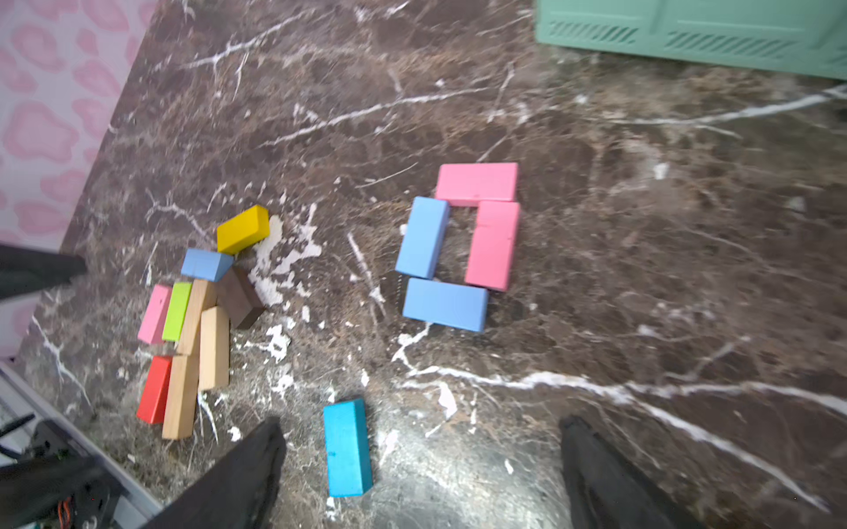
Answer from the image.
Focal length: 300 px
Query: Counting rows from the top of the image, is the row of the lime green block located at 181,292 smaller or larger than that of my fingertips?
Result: The row number is smaller for the lime green block located at 181,292.
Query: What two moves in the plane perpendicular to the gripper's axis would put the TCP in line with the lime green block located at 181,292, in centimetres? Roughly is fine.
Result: It's 27 centimetres left and 9 centimetres down in the gripper's frame.
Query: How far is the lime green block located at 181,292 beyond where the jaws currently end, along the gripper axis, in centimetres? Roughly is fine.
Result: Around 22 centimetres forward.
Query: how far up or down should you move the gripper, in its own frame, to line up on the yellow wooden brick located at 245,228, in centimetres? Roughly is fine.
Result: It's 2 centimetres down in the gripper's frame.
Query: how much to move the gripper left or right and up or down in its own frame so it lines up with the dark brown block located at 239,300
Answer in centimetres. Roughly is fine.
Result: In the gripper's frame, pointing the fingers straight at the dark brown block located at 239,300 calls for a shift of 18 centimetres left and 7 centimetres down.
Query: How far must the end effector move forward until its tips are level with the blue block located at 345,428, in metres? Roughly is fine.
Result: The blue block located at 345,428 is 0.09 metres ahead.
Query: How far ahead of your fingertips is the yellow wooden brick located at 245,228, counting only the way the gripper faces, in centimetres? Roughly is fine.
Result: 24 centimetres in the pointing direction.
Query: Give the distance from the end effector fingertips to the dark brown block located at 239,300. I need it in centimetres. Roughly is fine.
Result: 27 centimetres away.
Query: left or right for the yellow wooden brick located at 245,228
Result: Going by the photo, left.
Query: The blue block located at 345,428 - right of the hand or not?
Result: no
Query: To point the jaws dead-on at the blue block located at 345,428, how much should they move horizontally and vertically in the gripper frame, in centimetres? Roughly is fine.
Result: To line the gripper up with the blue block located at 345,428 in its own frame, it should move 6 centimetres left and 12 centimetres down.
